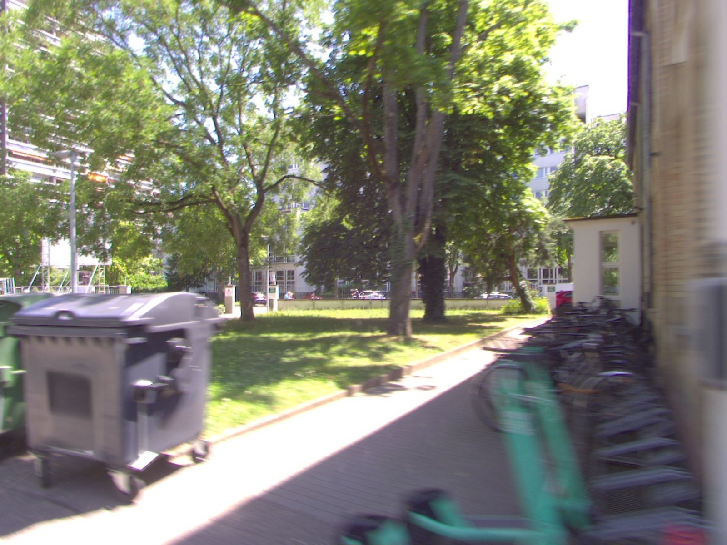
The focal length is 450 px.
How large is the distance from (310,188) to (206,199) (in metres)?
5.99

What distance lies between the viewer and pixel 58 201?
14.6m

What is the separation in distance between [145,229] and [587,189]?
28775 millimetres

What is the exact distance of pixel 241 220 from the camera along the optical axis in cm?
1651

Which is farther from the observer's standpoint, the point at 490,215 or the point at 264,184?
the point at 490,215

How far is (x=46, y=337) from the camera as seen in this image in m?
3.24

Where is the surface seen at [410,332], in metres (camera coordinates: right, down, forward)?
(1.19, 1.49, 11.54)

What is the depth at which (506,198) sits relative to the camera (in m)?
22.2

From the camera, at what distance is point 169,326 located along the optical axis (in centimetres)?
326

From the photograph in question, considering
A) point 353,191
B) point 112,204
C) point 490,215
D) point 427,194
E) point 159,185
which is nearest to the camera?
point 427,194

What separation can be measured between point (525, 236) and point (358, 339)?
550 inches

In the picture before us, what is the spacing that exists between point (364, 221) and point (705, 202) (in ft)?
52.5

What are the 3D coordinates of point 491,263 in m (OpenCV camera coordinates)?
(6.90, -0.46, 24.47)

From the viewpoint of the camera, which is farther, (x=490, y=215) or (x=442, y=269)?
(x=490, y=215)

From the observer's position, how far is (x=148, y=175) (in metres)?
13.2

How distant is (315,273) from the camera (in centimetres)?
2142

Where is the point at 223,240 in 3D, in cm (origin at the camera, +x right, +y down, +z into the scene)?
(-795, -174, 2500)

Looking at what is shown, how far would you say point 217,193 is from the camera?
1709 cm

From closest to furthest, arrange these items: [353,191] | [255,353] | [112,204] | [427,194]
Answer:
[255,353] < [427,194] < [112,204] < [353,191]

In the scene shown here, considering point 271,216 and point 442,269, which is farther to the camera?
point 271,216

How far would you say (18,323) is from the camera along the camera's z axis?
3156 millimetres

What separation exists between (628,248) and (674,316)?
1017 cm

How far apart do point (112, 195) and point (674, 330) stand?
1558cm
